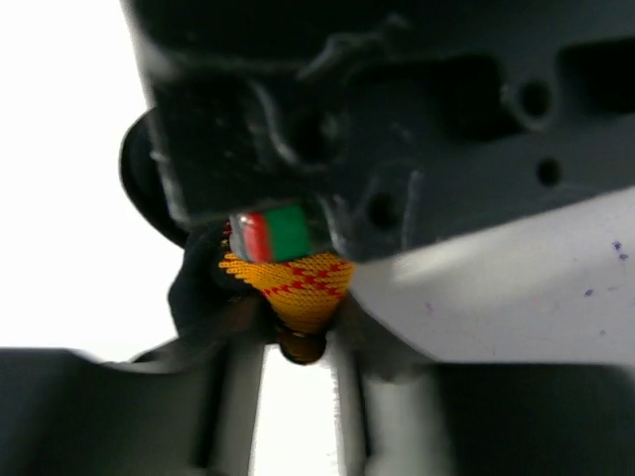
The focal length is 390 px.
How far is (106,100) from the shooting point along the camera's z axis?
192 mm

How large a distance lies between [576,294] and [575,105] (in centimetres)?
11.0

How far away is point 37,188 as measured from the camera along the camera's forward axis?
8.30 inches

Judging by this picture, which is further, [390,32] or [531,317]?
[531,317]

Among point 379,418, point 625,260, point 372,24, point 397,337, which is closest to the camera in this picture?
point 372,24

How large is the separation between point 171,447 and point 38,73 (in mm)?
233

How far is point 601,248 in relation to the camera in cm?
12.5

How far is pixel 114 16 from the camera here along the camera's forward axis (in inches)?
7.43

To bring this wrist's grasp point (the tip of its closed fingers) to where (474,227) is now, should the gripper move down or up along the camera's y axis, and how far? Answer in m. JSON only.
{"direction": "up", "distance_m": 0.019}

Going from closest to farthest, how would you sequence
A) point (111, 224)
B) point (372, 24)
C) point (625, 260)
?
point (372, 24), point (625, 260), point (111, 224)

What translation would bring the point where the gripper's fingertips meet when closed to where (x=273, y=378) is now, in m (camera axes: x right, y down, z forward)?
(-0.012, 0.041, 0.016)

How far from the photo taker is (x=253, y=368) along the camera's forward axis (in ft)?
0.343

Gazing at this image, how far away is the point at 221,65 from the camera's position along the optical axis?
0.025m

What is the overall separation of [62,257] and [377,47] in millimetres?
228

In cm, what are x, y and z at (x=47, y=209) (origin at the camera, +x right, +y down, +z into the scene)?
(-14.6, -1.7, 20.9)

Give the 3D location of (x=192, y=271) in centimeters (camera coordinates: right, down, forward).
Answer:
(-4.0, 1.0, 12.7)

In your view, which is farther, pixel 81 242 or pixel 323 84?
pixel 81 242

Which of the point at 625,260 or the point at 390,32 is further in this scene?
the point at 625,260

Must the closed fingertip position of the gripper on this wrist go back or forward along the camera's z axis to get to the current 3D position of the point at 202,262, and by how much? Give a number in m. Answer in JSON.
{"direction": "back", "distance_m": 0.024}

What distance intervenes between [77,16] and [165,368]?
0.214 meters

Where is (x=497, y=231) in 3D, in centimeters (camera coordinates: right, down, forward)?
(6.3, -0.3, 13.5)

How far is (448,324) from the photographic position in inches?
5.56

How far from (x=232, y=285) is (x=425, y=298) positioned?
7.0 cm

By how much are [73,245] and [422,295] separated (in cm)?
17.8

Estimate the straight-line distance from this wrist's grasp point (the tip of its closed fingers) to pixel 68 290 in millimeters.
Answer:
138

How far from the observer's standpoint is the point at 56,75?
0.203 metres

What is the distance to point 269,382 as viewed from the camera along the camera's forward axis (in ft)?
0.545
